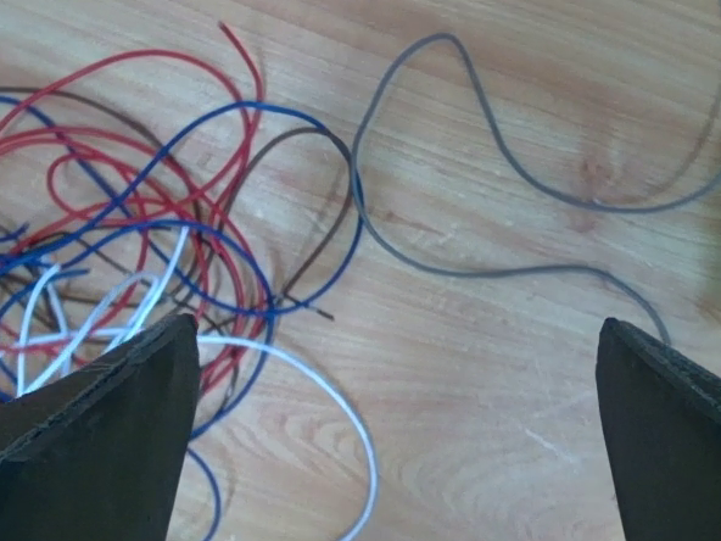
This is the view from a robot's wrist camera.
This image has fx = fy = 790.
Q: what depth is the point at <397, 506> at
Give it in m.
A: 0.289 metres
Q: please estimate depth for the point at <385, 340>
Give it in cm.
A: 27.6 centimetres
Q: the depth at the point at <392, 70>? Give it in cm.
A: 25.8 centimetres
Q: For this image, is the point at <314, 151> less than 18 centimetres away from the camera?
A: no
